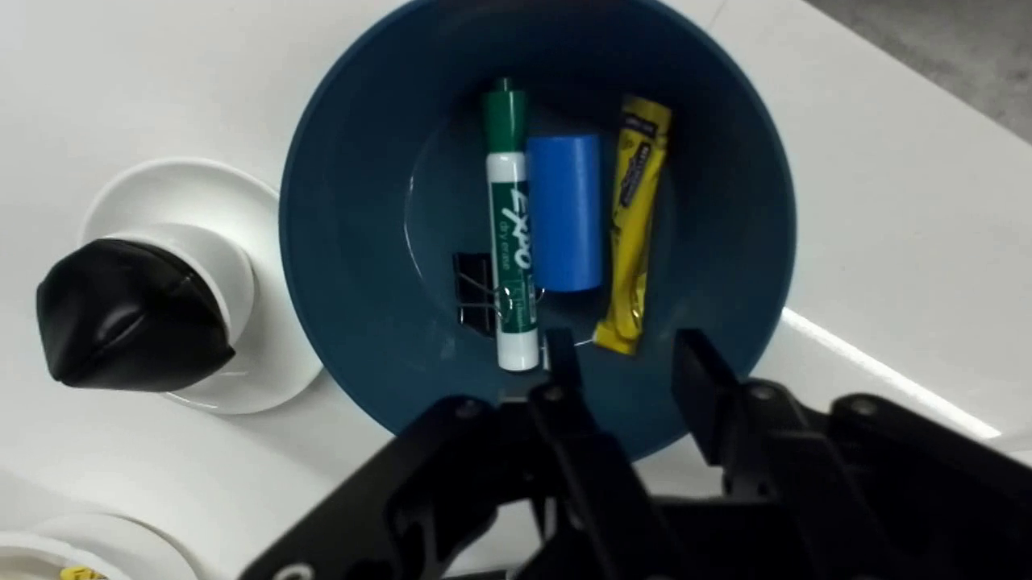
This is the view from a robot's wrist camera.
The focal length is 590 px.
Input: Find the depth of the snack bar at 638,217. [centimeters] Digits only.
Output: 24.1
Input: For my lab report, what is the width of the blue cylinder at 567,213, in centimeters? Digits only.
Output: 3.0
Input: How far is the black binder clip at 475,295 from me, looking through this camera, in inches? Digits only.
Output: 10.4
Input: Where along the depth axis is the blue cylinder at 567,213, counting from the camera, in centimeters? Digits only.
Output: 23.2
